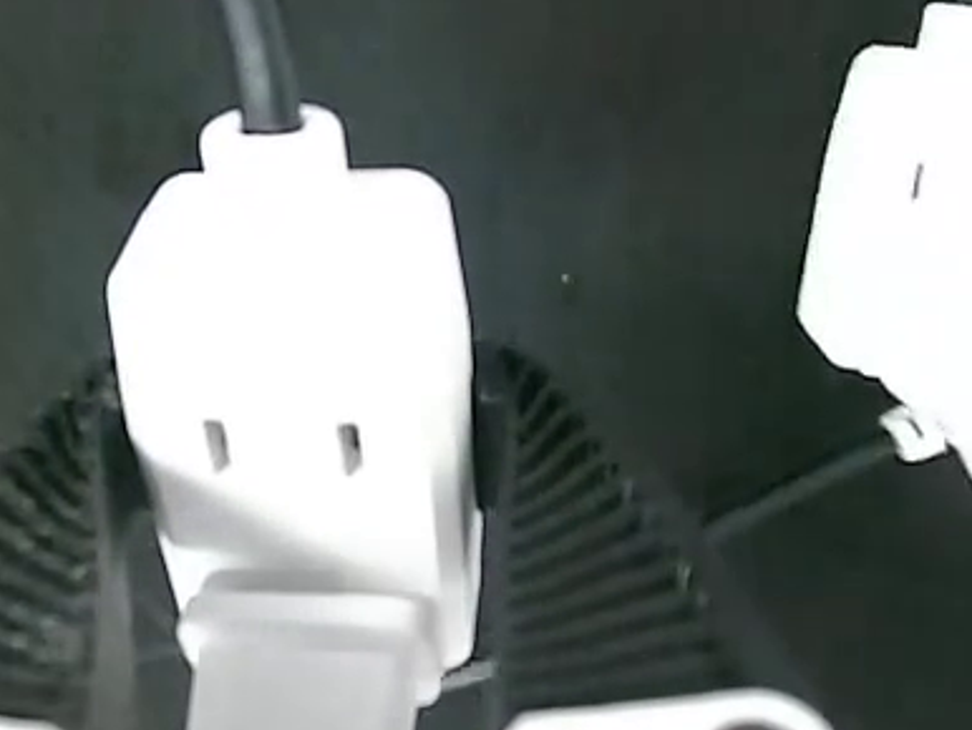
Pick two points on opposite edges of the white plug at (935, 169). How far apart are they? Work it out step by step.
Real span ≈ 6.8 cm
Edges: (930, 430), (939, 2)
Apparent span = √((939 - 930)² + (430 - 2)²) = 428 px
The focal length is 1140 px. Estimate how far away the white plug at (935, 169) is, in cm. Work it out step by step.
Distance from the camera = focal length · real span / apparent span = 1140 · 6.8 / 428 = 18.1 cm
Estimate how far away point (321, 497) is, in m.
0.113
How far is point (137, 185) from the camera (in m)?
0.193
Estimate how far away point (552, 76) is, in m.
0.186
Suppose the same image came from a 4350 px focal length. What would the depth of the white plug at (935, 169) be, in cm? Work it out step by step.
Distance from the camera = focal length · real span / apparent span = 4350 · 6.8 / 428 = 69.1 cm
